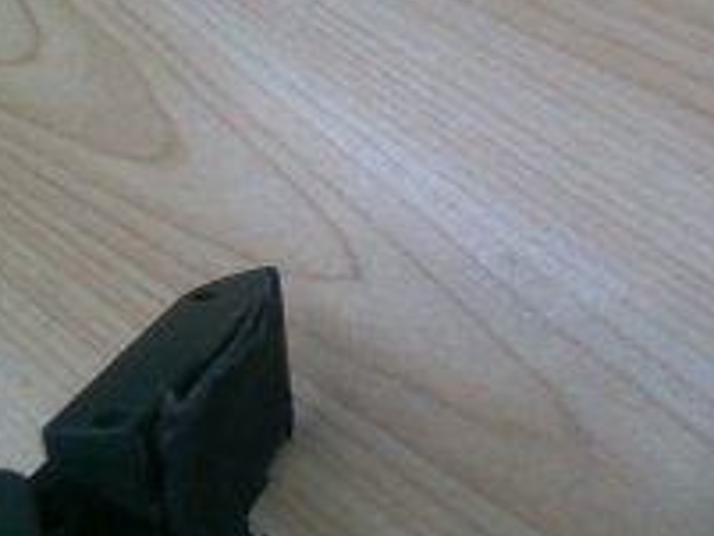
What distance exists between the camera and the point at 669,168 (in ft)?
0.39

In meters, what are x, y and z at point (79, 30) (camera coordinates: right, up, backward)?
(-0.050, 0.044, -0.153)

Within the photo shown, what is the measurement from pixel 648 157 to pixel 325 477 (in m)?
0.07

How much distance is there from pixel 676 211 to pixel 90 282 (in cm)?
9.2

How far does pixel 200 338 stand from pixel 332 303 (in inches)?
1.70

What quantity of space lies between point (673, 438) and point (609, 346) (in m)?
0.02

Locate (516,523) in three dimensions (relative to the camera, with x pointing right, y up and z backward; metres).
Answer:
(0.021, -0.033, -0.099)

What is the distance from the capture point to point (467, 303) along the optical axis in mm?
115

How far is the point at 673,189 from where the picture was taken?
0.12 m

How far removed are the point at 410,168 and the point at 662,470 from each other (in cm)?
6.1

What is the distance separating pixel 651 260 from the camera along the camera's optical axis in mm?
113

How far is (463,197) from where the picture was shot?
4.86 inches

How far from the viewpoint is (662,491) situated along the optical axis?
0.320 ft

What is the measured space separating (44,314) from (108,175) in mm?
25

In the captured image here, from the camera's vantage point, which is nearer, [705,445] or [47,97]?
[705,445]

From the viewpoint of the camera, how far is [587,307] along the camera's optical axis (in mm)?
111

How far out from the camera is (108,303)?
125 millimetres

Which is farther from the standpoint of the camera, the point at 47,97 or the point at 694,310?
the point at 47,97

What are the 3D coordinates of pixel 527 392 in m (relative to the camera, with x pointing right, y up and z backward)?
(0.024, -0.018, -0.107)

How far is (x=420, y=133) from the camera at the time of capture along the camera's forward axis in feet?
0.43

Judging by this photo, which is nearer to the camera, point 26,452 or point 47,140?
point 26,452
